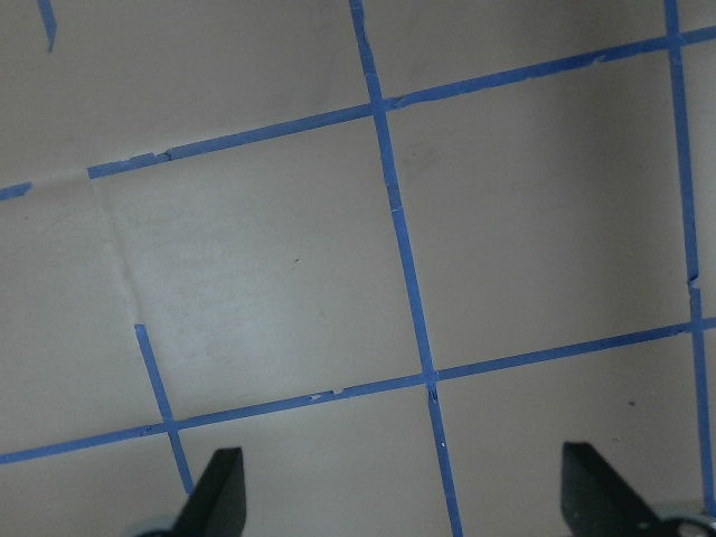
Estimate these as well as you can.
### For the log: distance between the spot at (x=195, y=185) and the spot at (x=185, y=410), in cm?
20.6 centimetres

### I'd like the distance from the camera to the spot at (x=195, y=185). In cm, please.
The depth is 43.3 centimetres.

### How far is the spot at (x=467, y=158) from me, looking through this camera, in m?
Approximately 0.424 metres.

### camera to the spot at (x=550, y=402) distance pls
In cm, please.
46.8 centimetres, roughly.

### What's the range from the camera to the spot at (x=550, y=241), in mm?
The camera is 437 millimetres from the spot at (x=550, y=241).

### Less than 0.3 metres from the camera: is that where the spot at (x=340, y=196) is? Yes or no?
no

